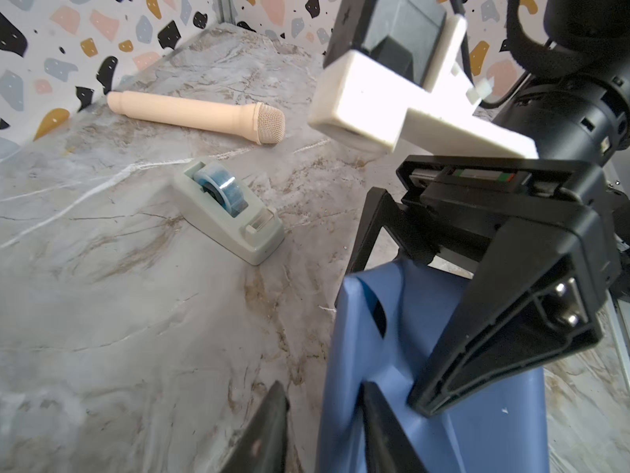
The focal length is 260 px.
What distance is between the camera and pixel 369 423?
70 millimetres

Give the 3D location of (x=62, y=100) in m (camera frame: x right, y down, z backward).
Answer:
(-0.353, -0.178, -0.396)

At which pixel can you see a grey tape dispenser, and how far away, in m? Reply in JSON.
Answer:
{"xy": [232, 212], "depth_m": 0.271}

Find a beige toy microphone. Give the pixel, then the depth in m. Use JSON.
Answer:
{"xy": [198, 116], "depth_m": 0.369}

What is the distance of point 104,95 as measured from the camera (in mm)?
441

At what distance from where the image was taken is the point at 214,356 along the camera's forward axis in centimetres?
23.0

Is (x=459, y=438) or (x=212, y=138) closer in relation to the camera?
(x=459, y=438)

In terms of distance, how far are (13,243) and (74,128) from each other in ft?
0.56

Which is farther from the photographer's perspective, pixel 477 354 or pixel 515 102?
pixel 515 102

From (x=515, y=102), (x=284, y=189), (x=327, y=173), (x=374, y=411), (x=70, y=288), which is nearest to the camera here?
(x=374, y=411)

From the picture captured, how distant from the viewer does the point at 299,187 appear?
0.35m

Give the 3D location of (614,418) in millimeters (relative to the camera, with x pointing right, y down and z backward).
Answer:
(285, 161, -230)

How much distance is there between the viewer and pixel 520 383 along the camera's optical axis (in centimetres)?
10.5

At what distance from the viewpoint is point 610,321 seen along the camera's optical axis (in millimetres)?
287

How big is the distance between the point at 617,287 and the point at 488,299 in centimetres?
37.3

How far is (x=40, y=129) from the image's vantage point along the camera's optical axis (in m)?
0.38

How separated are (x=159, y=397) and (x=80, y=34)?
1.540ft

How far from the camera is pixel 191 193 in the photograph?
0.27m

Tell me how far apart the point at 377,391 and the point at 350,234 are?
24.0cm
